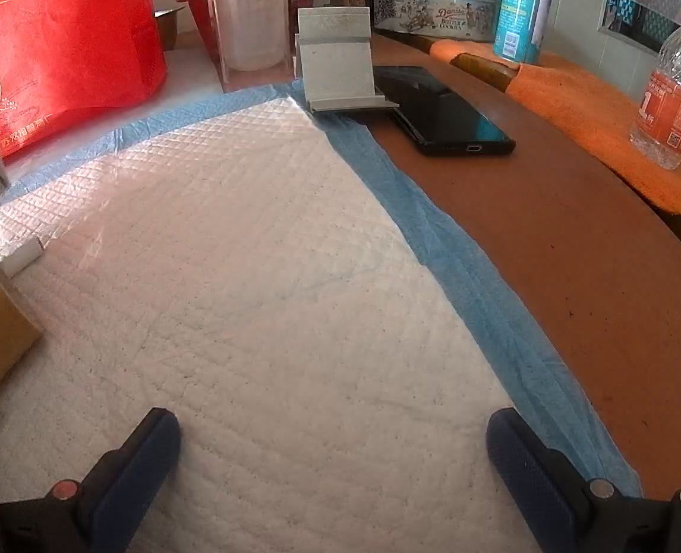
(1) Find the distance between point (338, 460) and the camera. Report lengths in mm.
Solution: approximately 100mm
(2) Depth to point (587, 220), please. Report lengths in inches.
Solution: approximately 7.0in
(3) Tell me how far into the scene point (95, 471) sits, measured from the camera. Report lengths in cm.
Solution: approximately 6.3cm
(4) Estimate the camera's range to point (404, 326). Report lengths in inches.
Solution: approximately 5.2in
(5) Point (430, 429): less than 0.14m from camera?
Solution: yes
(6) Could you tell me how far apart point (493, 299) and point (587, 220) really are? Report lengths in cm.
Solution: approximately 10.2cm
